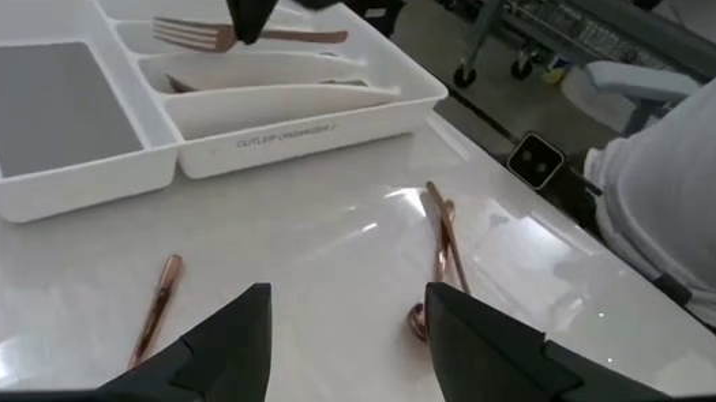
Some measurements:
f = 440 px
Operator: Move the end effector until it points at the copper fork at <184, 34> — how far in each direction, sideways and vertical in centimeters?
Robot: 13.1 cm to the left / 8.3 cm up.
Operator: Shift the hand to face the handle at <156, 311>: how much over and up or down in centimeters?
Robot: 10.6 cm to the left / 8.1 cm down.
Operator: What's the depth to the copper fork at <184, 34> in centimeters?
Robot: Around 39.7 cm.
Operator: how much left or right till im lined up with the spoon at <439, 243>
Give it in centimeters.
Robot: 8.8 cm to the right.
